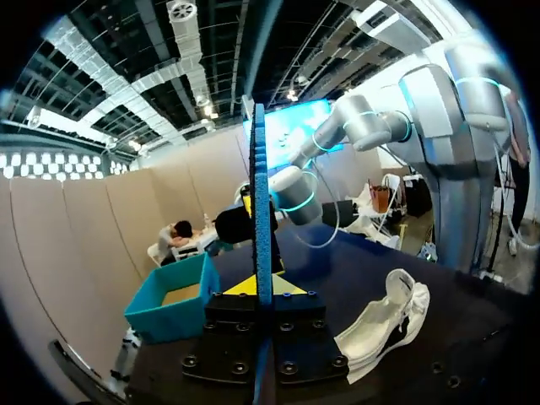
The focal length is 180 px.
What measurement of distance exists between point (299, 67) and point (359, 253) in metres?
6.50

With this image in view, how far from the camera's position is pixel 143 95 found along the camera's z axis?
10.672 feet

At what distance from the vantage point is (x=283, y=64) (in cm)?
449.5

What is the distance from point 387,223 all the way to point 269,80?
5924 mm

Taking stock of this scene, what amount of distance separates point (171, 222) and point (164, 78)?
12.296ft

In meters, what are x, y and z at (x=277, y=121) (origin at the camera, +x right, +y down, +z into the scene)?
(0.101, -0.983, 1.882)

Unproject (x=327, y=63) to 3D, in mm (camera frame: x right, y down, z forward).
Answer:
(2043, -4917, 4415)

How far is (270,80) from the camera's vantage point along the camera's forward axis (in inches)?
207.26

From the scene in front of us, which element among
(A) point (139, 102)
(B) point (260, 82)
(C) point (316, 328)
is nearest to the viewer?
(C) point (316, 328)

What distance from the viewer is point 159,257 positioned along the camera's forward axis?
6.399 feet

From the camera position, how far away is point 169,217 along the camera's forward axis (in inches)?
96.32

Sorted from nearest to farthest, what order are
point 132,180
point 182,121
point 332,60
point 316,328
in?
1. point 316,328
2. point 132,180
3. point 332,60
4. point 182,121

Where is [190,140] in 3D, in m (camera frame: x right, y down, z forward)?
(-3.130, -2.660, 6.335)

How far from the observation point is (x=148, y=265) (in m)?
2.04

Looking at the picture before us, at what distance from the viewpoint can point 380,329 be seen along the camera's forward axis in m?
0.24

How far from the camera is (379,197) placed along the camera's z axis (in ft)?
5.22

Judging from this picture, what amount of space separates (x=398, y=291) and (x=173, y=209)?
2767 millimetres

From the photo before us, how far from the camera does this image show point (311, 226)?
1.07 m

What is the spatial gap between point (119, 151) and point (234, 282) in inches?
280.38

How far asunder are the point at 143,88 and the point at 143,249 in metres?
4.02

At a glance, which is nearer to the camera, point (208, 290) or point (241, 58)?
point (208, 290)

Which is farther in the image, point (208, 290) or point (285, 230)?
point (285, 230)

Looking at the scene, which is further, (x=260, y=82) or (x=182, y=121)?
(x=182, y=121)
